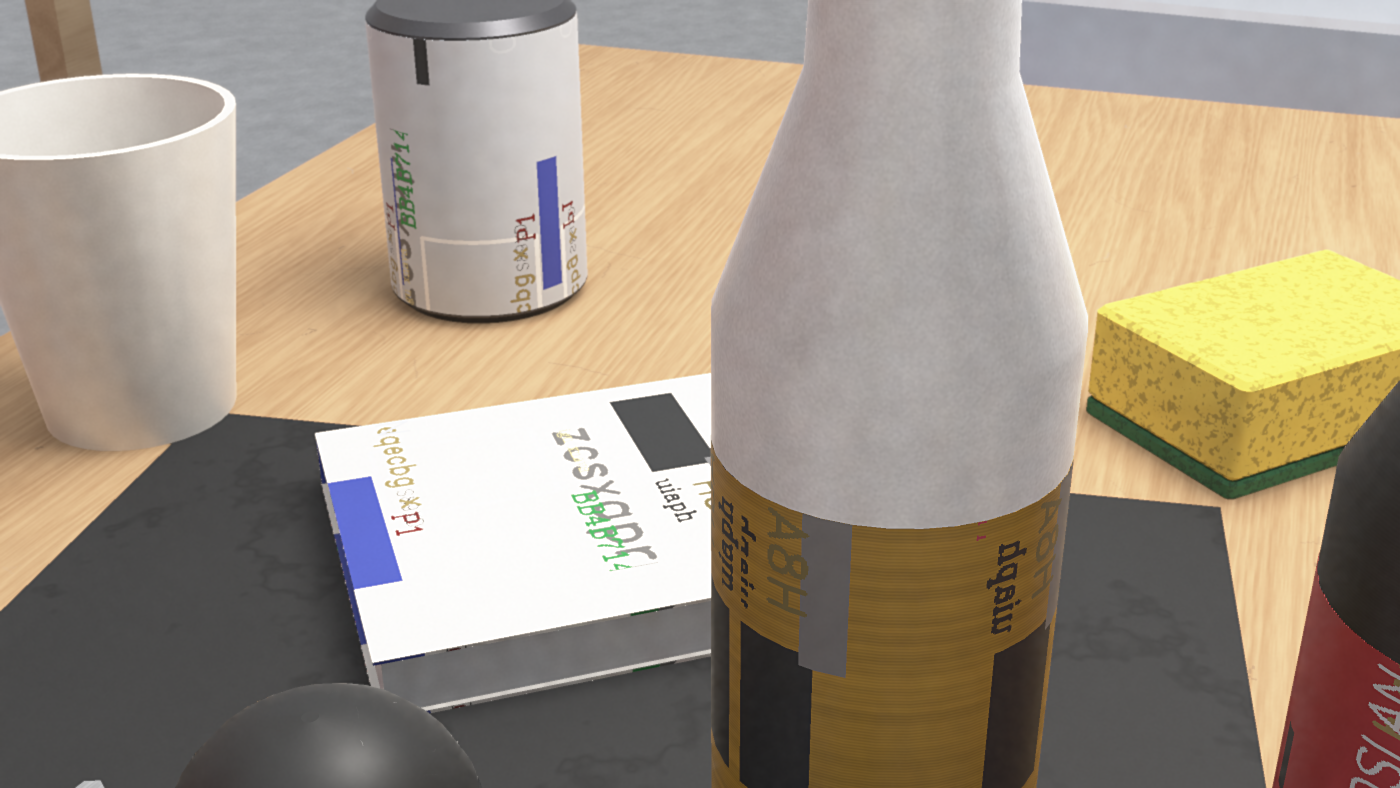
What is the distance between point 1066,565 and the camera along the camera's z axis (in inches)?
17.44

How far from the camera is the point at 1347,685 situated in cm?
23.9

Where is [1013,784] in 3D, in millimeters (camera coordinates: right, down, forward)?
(54, 67, 277)

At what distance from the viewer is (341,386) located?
0.543 m

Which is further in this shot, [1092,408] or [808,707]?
[1092,408]

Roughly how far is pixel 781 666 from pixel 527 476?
20.1 cm

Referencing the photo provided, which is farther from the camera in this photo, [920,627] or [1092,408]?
[1092,408]

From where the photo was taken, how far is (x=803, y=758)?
10.54 inches

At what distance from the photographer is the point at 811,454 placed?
24.2 cm

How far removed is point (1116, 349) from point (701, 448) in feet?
0.450

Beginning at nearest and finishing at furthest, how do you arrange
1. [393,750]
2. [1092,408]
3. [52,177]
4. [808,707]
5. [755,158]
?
[808,707] < [393,750] < [52,177] < [1092,408] < [755,158]

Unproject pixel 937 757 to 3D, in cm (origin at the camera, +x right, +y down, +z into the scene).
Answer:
(3.9, 5.9, 26.3)

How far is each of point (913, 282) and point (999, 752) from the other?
8.8 cm

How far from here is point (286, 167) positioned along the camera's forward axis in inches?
110.09

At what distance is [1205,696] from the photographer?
0.391 m

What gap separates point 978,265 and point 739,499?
0.055 meters

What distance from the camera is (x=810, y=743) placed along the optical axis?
0.265 meters
